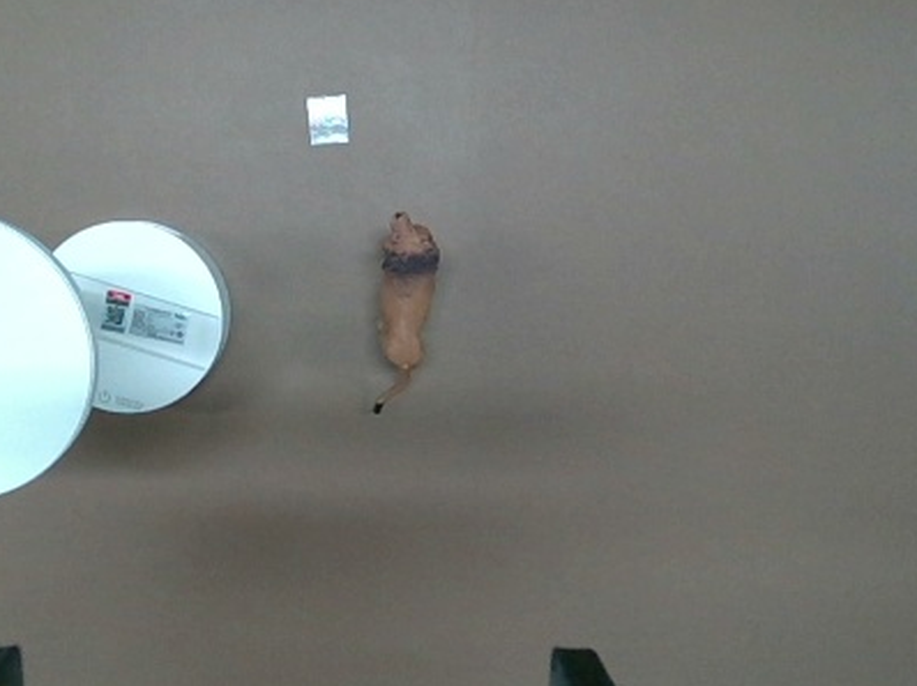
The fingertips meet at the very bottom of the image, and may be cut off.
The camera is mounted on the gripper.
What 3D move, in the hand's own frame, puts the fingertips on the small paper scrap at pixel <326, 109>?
left: 0.3 centimeters, up: 16.6 centimeters, forward: 40.9 centimeters
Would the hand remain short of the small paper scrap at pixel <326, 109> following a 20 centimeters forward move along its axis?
yes
